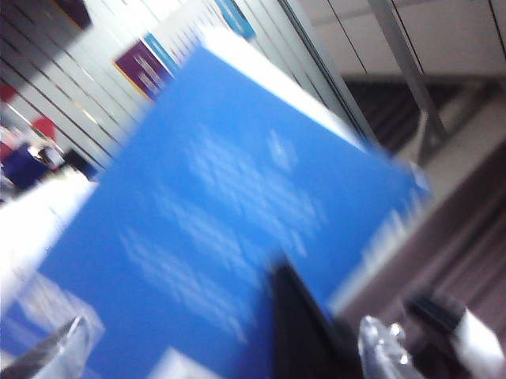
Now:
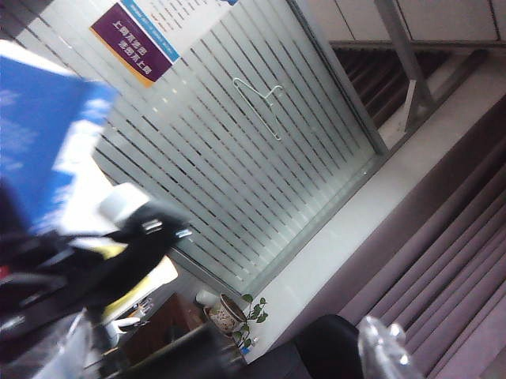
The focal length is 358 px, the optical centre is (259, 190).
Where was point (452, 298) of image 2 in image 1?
hidden
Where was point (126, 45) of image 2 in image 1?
[144, 76]
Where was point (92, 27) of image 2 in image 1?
[115, 62]
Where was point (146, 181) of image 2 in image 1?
hidden
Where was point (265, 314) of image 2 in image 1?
hidden
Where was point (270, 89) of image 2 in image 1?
hidden
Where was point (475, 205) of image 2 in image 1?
[492, 238]
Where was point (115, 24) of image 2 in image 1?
[136, 59]
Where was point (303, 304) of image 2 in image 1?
hidden
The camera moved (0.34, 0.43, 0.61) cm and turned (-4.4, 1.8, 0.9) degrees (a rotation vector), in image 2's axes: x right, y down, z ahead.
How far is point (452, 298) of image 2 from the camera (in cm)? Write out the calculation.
In image 1: hidden, so can't triangulate
Depth by eye ≈ 142.4 cm
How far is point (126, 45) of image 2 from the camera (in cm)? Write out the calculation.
In image 1: (144, 76)
Lens distortion: small
With the camera's turn undone = (144, 76) rotated by (4.4, -1.8, -0.9) degrees = (126, 45)
Parallax in x = 126 - 126 = 0 px, too small to triangulate
Depth by eye ≈ 136.5 cm
